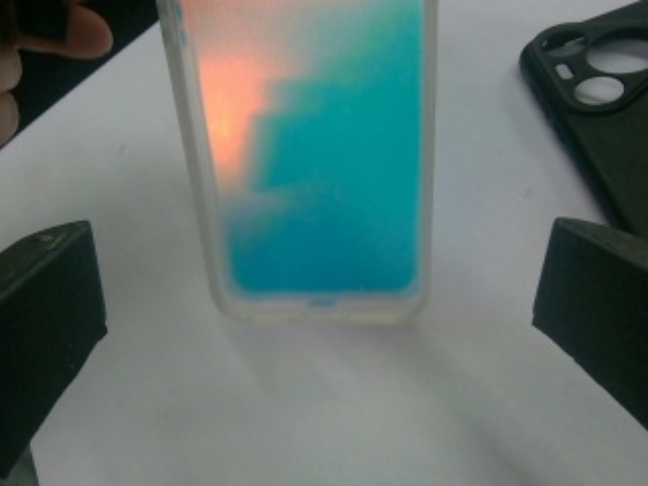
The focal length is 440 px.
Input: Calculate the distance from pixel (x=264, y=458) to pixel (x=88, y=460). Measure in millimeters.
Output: 89 mm
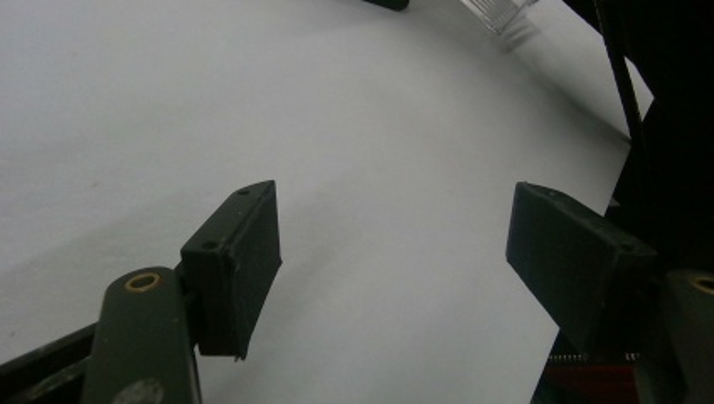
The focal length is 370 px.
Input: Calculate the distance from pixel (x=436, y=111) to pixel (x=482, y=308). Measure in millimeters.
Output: 133 mm
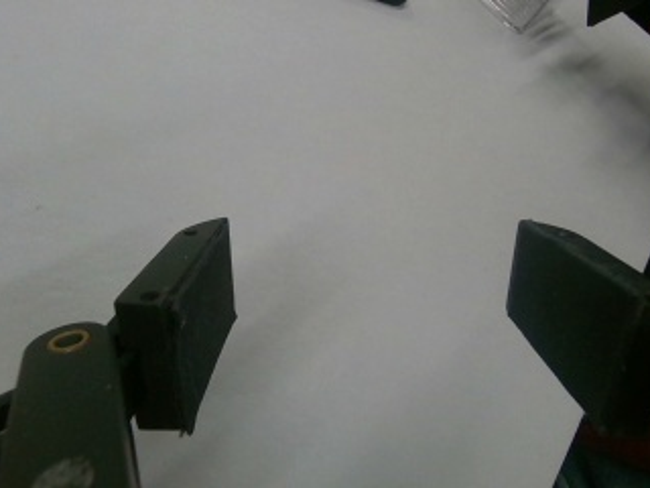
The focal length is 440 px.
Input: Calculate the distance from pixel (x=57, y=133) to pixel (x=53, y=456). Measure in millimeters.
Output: 142 mm
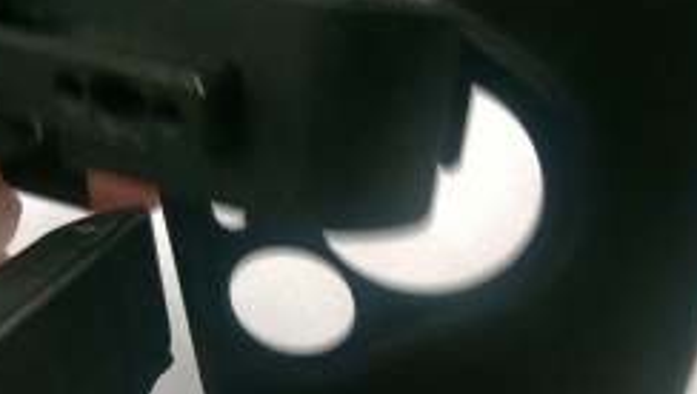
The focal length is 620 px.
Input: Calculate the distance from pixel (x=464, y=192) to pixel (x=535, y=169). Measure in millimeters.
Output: 33 mm
